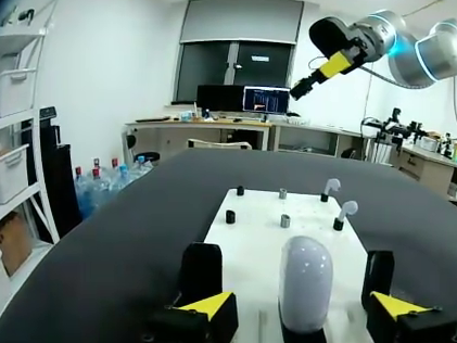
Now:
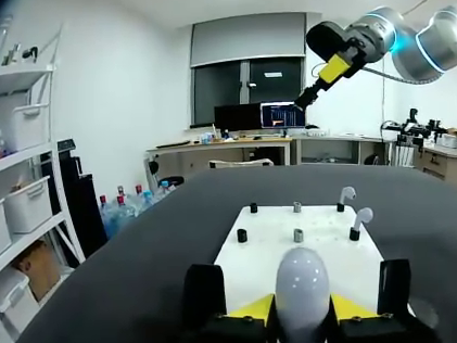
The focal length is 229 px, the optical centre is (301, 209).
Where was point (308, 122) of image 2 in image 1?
[290, 109]
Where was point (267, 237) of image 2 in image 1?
[254, 220]
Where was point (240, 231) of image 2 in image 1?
[229, 212]
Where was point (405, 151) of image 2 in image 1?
[383, 148]
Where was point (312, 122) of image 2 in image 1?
[293, 109]
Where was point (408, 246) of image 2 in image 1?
[387, 241]
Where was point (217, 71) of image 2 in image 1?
[205, 49]
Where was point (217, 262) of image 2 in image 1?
[209, 241]
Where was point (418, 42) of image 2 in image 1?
[417, 50]
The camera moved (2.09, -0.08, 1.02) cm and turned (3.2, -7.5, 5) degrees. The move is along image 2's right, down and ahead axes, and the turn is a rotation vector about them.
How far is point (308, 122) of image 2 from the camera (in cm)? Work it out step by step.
Same point in image 1: (290, 109)
Lens distortion: too large to triangulate
Depth ~ 271.7 cm
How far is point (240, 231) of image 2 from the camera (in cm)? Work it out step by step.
Same point in image 1: (229, 212)
Lens distortion: small
Without the rotation = (229, 212) rotated by (-3.2, 7.5, -5) degrees = (262, 229)
Shift in x = 262 - 240 = 22 px
Pixels from centre = 262 - 301 = -39 px
Depth = (focal length * move right - pixels from centre * move ahead) / shift = (229 * 2.09 - (-39) * 1.02) / 22 = (478.61 - (-39.78)) / 22 = 518.39 / 22 = 23.6 cm
